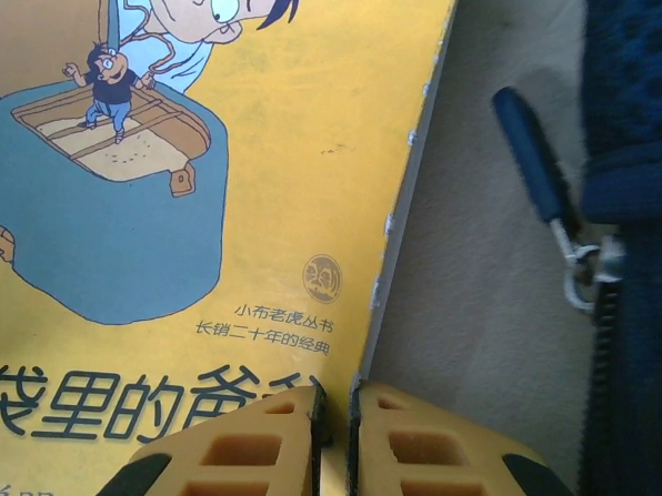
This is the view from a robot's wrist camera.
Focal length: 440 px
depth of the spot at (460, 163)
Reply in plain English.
Its depth is about 93mm.

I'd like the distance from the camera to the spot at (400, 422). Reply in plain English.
I'd say 72mm.

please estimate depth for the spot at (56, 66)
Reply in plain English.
It's roughly 103mm from the lens.

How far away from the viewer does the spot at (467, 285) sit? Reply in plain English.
About 93mm.

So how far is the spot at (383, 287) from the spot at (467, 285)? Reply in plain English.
Straight line: 18mm.

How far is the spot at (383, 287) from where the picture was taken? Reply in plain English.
The spot at (383, 287) sits about 96mm away.

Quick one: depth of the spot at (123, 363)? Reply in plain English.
About 101mm.

